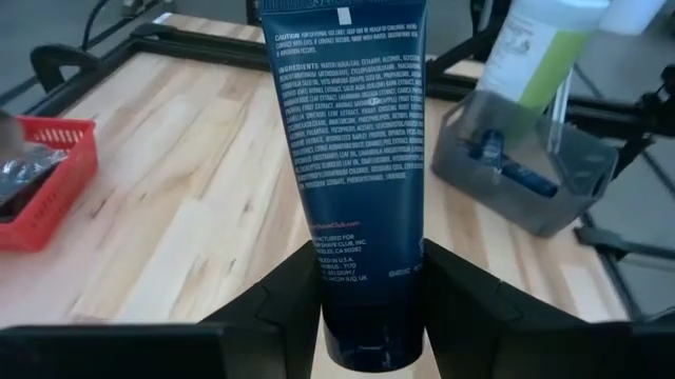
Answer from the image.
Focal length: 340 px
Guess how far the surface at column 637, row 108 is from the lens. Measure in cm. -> 65 cm.
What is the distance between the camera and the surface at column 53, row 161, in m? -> 0.34 m.
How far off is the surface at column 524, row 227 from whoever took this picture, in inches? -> 17 in.
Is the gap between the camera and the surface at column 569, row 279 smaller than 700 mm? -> Yes.
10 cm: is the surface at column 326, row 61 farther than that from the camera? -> No.
